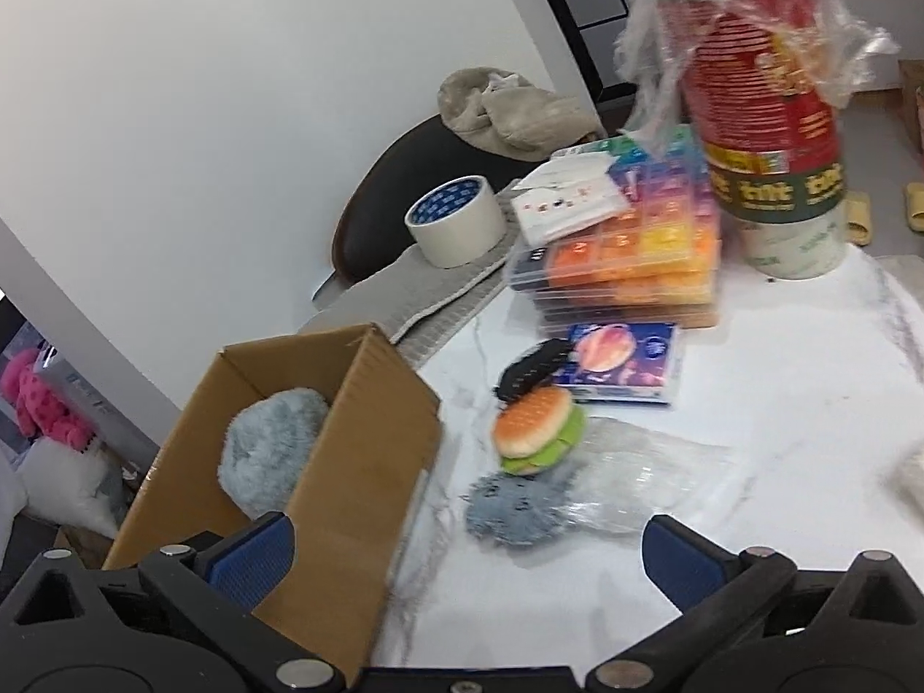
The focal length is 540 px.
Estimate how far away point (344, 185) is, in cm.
103.8
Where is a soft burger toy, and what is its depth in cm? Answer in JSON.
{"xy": [535, 435], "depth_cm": 28.8}
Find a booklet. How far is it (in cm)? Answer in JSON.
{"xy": [622, 362], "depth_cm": 31.0}
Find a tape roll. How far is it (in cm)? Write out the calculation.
Location: (453, 219)
Edges: (418, 245), (497, 201)
Size in pixels = sqrt((497 - 418)**2 + (245 - 201)**2) = 90 px
Actual size ~ 8.3 cm
Depth = focal length * actual size / size in pixels = 540 * 8.3 / 90 = 49.8 cm
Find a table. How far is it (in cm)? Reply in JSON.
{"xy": [814, 379], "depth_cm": 26.4}
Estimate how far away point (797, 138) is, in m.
0.24
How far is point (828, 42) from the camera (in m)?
0.19
